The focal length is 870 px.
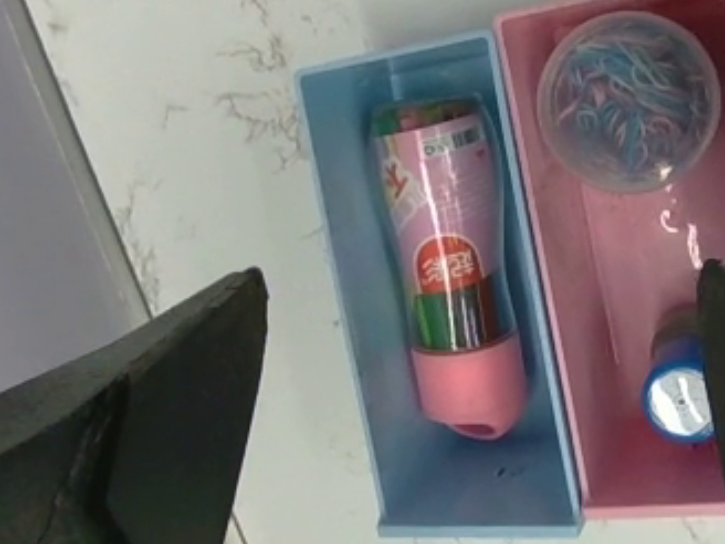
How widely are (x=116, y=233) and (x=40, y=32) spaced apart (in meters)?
0.102

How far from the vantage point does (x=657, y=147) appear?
275 millimetres

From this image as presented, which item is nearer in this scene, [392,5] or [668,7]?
[668,7]

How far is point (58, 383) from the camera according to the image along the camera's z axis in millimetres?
102

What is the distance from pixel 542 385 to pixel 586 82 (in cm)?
13.0

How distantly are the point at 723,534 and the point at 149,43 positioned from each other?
327mm

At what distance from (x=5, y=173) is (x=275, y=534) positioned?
22.4 centimetres

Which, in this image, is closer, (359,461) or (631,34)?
(631,34)

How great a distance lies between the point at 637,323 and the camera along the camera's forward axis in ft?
1.110

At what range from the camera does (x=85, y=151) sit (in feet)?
1.420

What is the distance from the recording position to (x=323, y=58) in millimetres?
370

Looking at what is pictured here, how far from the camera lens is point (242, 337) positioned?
14.0cm

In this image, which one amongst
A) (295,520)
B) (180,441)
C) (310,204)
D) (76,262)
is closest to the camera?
(180,441)

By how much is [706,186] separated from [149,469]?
0.267 metres

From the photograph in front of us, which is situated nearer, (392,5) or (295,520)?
(392,5)

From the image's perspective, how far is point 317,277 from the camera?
395 mm

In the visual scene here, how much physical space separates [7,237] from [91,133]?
0.232 feet

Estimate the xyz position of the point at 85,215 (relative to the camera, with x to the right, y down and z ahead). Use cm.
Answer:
(-14.8, -3.2, 49.4)

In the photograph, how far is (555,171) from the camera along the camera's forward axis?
0.301 meters

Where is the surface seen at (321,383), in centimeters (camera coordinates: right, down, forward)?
(-1.7, 5.0, 40.6)

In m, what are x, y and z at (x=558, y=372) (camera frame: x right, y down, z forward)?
(0.064, 0.033, 0.283)

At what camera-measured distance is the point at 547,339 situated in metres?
0.278

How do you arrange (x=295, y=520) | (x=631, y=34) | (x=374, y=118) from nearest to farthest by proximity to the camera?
(x=631, y=34)
(x=374, y=118)
(x=295, y=520)
